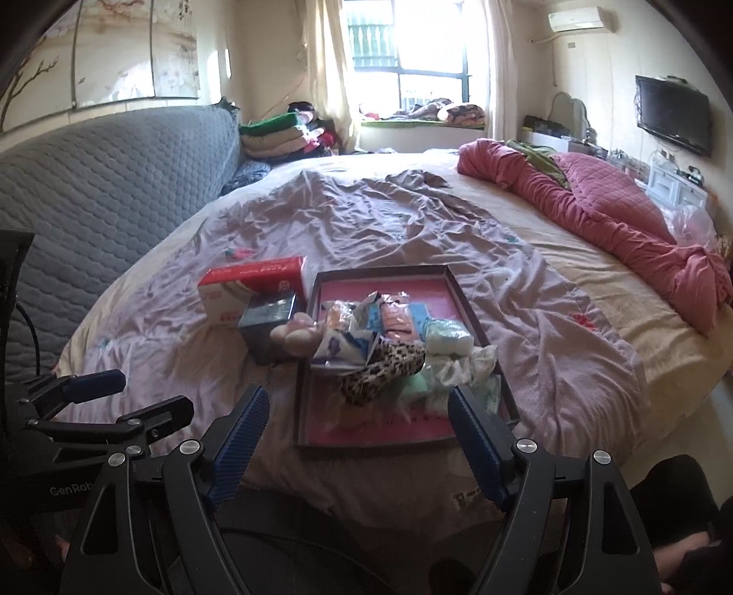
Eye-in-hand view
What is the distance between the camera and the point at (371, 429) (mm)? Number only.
263
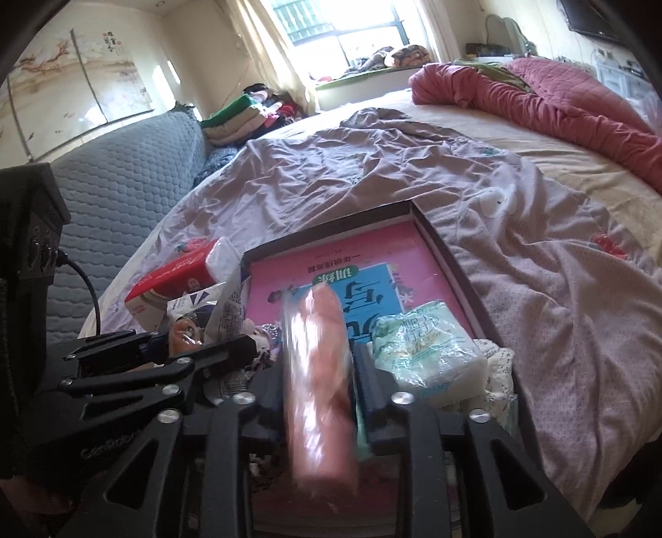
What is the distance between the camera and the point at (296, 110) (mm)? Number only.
2100
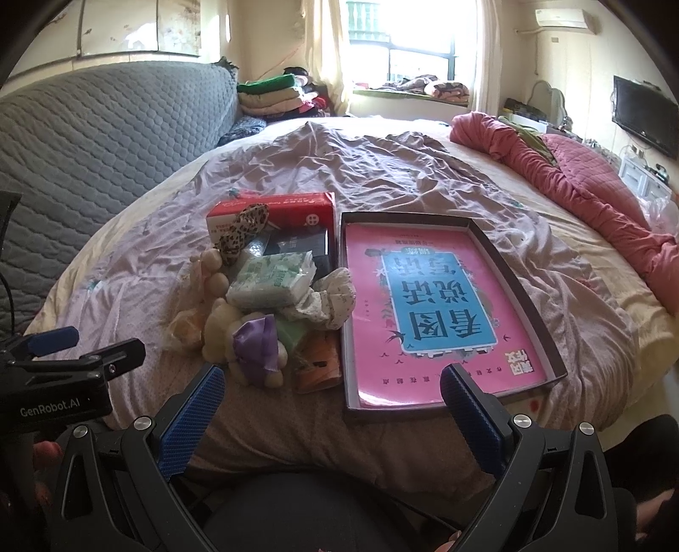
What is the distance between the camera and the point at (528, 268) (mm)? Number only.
340
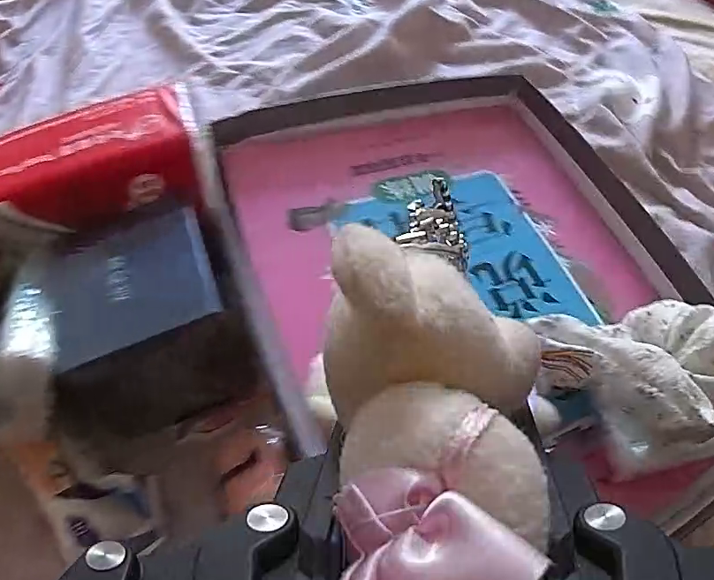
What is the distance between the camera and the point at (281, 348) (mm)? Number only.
259
